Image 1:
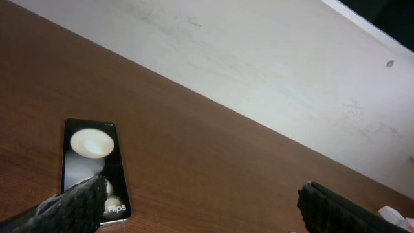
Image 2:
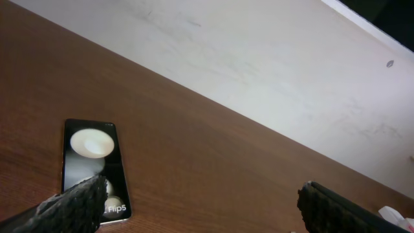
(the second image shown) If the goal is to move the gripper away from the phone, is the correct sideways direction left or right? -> Right
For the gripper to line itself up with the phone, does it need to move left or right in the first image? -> Left
